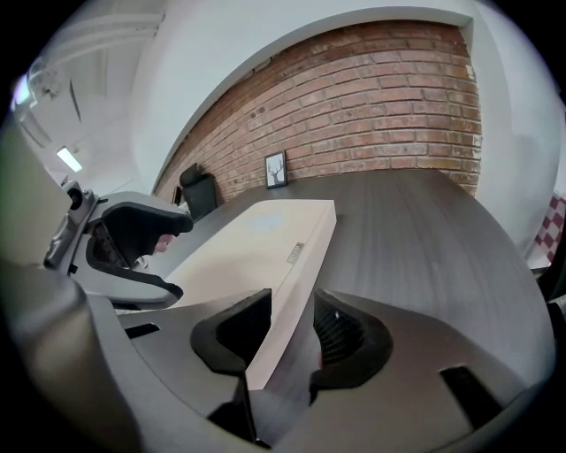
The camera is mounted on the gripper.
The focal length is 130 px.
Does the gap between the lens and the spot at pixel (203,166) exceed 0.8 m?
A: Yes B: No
A
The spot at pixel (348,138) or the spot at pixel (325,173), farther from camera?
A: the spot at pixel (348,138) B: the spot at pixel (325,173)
B
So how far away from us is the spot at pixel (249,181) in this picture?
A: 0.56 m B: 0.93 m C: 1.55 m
B
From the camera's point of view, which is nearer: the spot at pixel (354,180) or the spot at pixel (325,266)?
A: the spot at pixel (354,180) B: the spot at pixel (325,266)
B
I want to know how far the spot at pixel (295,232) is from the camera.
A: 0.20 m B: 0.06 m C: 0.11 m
A
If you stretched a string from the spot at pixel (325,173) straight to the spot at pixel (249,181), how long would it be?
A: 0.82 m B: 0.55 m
B
